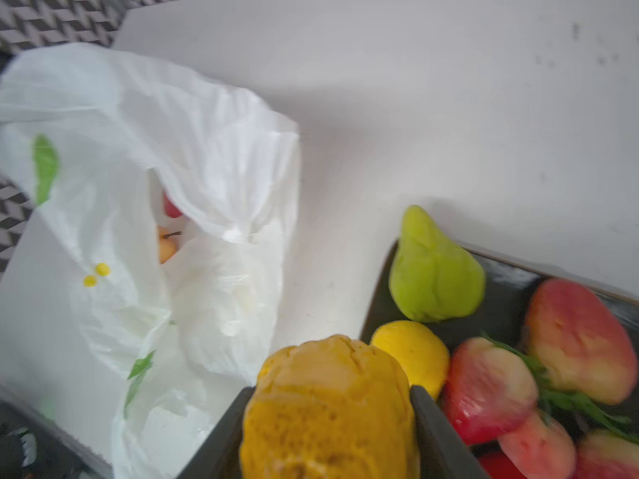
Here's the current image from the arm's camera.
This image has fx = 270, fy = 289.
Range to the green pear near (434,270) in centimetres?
18.3
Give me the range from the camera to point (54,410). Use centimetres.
32.2
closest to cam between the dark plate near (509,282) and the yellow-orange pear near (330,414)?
yellow-orange pear
